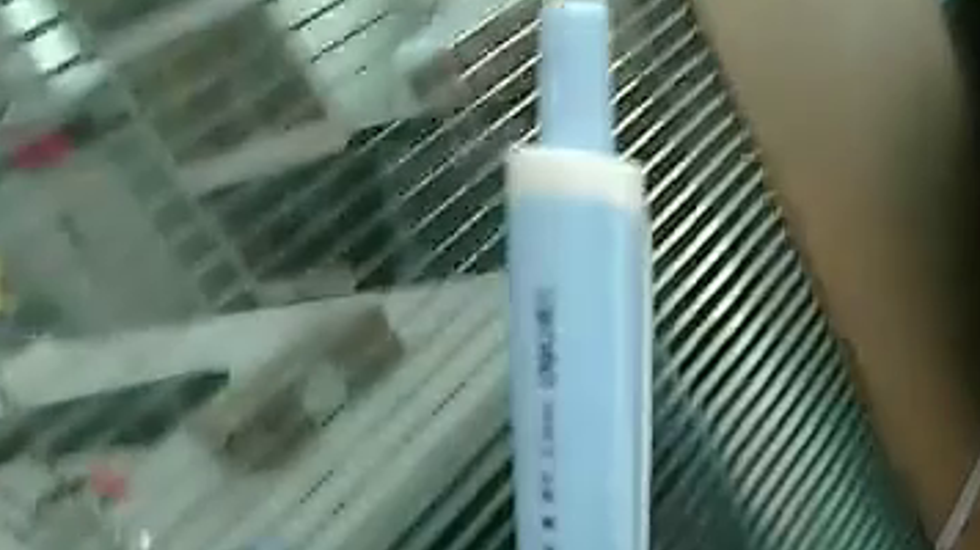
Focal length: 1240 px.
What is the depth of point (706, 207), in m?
1.19
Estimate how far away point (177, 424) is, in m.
0.77
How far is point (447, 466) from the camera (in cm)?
93.8
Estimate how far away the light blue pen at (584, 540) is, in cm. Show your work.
Actual size ~ 1.4 cm
Edges: (518, 542), (647, 539)
Size in the image = sqrt((647 - 518)**2 + (542 - 539)**2) = 129 px
Distance from the camera = focal length * actual size / size in the image = 1240 * 1.4 / 129 = 13.5 cm
